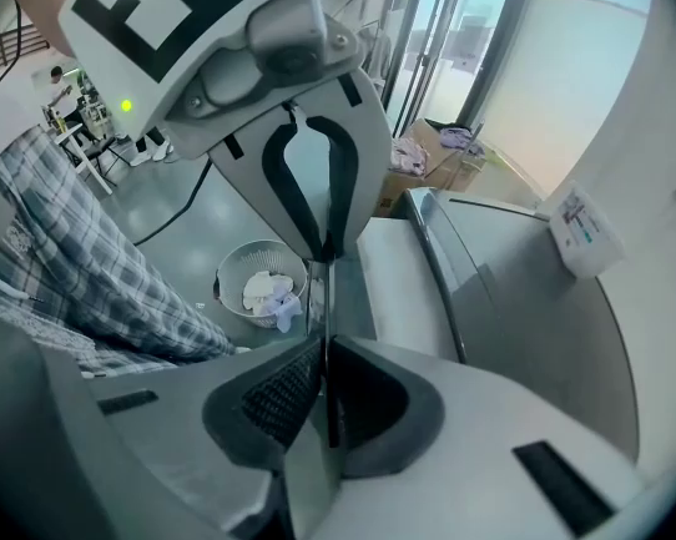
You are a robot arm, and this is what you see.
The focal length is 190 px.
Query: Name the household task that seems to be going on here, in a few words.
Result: Doing the laundry
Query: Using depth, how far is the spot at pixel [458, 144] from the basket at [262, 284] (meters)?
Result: 1.346 m.
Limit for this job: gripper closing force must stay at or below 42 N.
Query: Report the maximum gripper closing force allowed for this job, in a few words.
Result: 42 N at most
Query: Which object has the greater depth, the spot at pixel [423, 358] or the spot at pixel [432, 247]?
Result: The spot at pixel [432, 247].
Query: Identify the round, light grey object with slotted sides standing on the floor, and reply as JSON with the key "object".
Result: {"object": "basket"}
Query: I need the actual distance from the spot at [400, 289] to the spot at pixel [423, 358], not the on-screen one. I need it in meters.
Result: 0.092 m.
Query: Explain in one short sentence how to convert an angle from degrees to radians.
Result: Multiply the number of degrees by pi and divide by 180.
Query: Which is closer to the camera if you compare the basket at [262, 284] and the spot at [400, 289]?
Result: The spot at [400, 289].
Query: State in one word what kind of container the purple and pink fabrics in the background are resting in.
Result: Box
